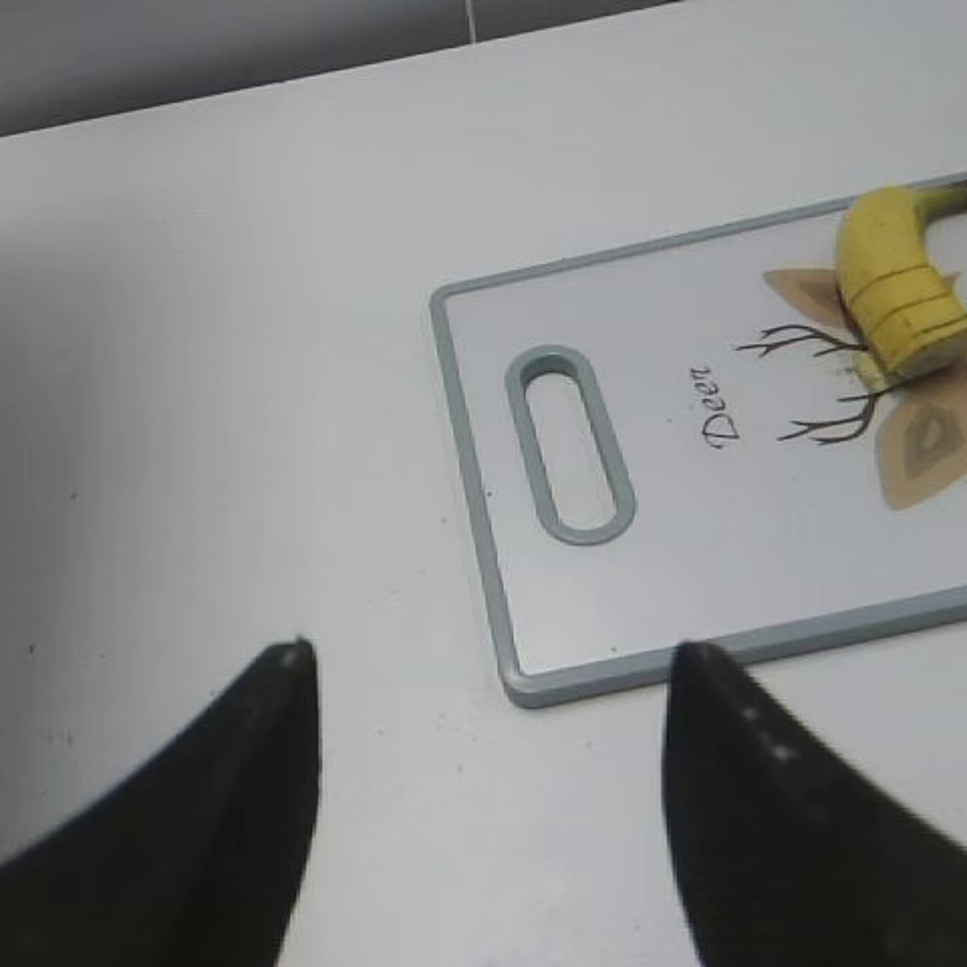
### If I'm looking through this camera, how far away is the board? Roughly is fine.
Looks like 38 cm.

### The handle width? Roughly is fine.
About 4 cm, judging by the image.

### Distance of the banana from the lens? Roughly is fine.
It's roughly 39 cm from the lens.

